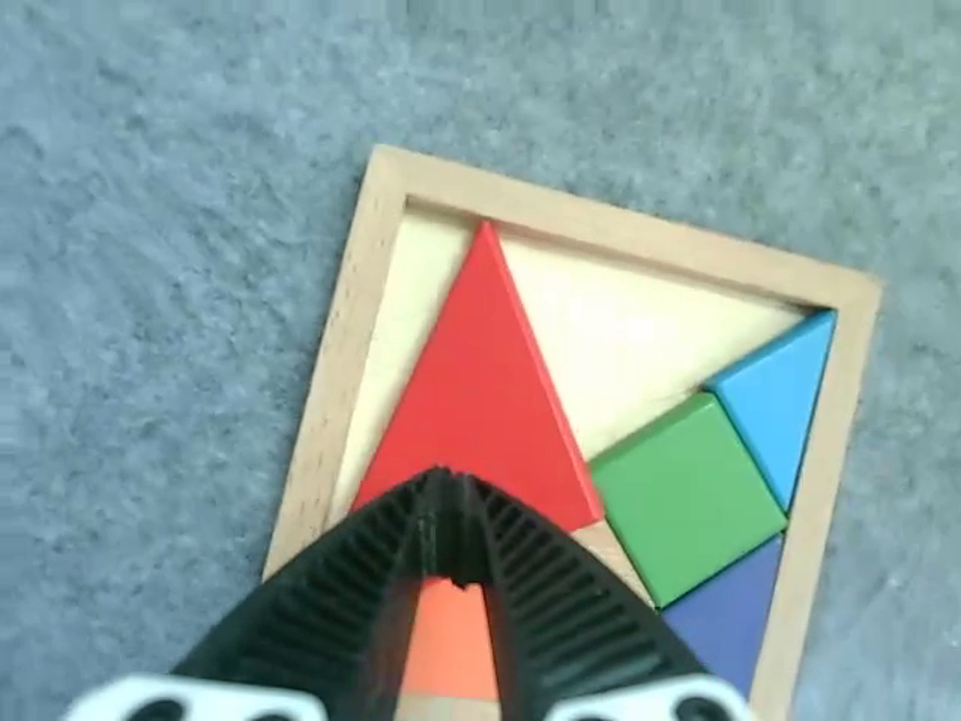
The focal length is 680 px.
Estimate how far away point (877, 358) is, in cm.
17.4
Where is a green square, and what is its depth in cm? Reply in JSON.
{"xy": [688, 502], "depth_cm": 15.5}
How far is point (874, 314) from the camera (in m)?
0.164
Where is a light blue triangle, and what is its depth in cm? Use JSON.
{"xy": [766, 391], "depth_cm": 15.9}
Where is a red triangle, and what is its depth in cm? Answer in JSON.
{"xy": [478, 412], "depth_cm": 15.1}
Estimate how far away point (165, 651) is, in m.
0.150
